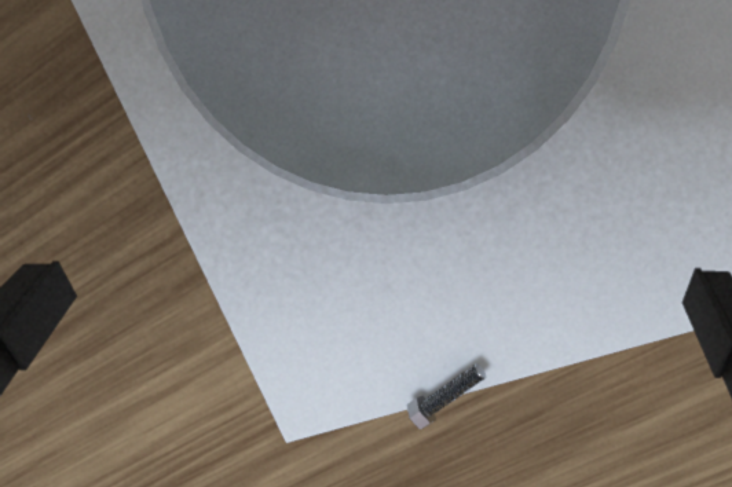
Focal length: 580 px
- Is the bowl at (x=385, y=13) less than 20 cm from the gripper's fingertips?
- yep
- Left/right offset of the bolt at (x=443, y=396) with respect to the end effector? A rough figure will do.
- About 1 cm to the right, I think.
- does the point at (x=149, y=317) fall within 30 cm of gripper tips
- yep
- lateral delta fingertips to the point at (x=582, y=194)
A rough figure will do.
- It comes to 7 cm to the right.
- Operator check: the point at (x=476, y=274) left or right of TCP?
- Easy: right.
- What's the forward offset of the point at (x=582, y=194) from the fingertips along the tool axis? A rough figure will do.
- Still 12 cm.
